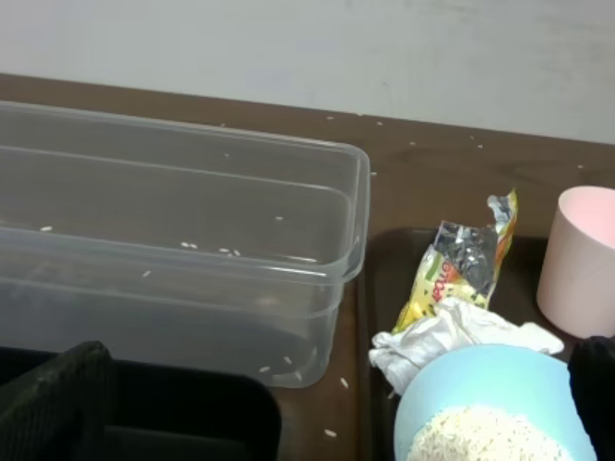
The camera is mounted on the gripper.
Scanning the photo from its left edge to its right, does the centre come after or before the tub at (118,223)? After
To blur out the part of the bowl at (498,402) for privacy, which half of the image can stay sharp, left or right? Left
